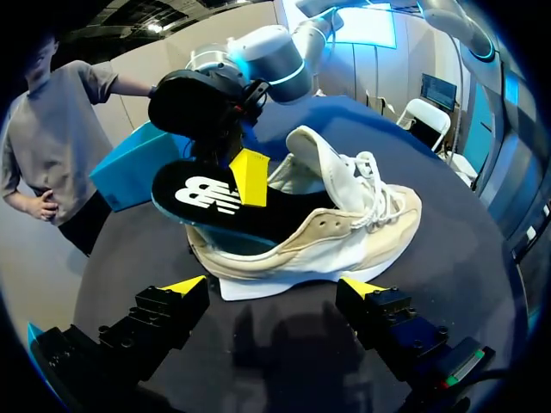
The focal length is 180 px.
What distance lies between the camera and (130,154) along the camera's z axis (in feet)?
0.919

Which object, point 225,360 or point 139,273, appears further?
point 139,273

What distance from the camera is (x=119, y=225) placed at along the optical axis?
1.100 ft

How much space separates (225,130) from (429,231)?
31.3 cm

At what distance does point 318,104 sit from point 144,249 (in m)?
0.814

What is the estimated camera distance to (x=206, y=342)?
0.527ft

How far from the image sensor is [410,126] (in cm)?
138.0

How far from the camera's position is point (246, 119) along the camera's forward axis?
0.162 m

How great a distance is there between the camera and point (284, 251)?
0.465 feet

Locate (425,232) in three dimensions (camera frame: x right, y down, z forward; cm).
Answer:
(23.4, 3.4, 20.7)

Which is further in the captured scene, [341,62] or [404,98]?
[404,98]

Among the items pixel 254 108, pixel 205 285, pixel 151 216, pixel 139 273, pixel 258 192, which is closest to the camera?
pixel 205 285

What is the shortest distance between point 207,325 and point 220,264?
0.325 feet

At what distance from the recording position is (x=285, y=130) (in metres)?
0.512

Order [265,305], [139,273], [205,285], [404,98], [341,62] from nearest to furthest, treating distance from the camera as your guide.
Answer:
[205,285] < [265,305] < [139,273] < [341,62] < [404,98]

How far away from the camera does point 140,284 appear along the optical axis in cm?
22.1

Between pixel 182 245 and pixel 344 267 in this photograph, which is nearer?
pixel 344 267

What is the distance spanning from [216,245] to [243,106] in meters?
0.131

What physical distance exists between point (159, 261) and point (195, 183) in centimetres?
21.0

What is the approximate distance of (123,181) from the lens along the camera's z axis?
32.0 cm

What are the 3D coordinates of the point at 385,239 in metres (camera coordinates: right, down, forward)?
(0.116, 0.030, 0.163)

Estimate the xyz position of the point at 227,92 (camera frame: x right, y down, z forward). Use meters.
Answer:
(-0.046, -0.118, 0.150)

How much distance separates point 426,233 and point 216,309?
0.316m
